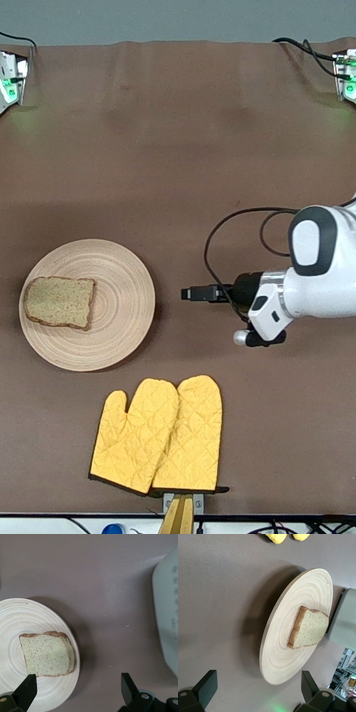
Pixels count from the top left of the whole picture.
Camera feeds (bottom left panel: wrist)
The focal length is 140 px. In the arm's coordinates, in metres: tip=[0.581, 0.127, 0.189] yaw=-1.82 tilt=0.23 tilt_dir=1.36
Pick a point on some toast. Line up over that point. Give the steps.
Toast: at (46, 653)
Where the gripper would land: (101, 637)
Offset right in the image ≈ -0.129 m
Offset up in the image ≈ -0.035 m
Image right, in the arm's axes = (cos(yaw), sin(yaw)) = (cos(-1.82), sin(-1.82)) = (-0.247, -0.969)
Image up, in the arm's axes = (-sin(yaw), cos(yaw)) = (0.969, -0.247)
Move = offset right · image right + offset up · image up = -0.129 · (-0.247, -0.969) + (-0.035) · (0.969, -0.247) = (-0.002, 0.134) m
New position = tip + move = (0.581, 0.127) + (-0.002, 0.134) = (0.579, 0.261) m
Length of the move = √((-0.002)² + 0.134²) = 0.134 m
Lined up already (within 0.02 m)? 0.134 ≥ 0.02, so no
